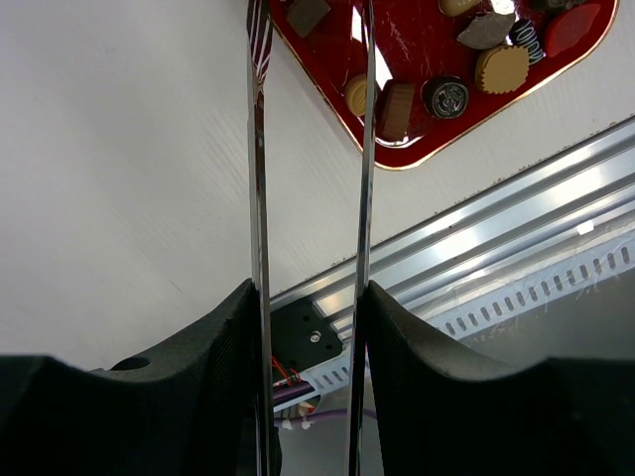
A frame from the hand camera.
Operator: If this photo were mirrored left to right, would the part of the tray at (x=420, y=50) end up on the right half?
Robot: no
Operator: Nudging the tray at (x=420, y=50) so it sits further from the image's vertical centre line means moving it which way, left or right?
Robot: right
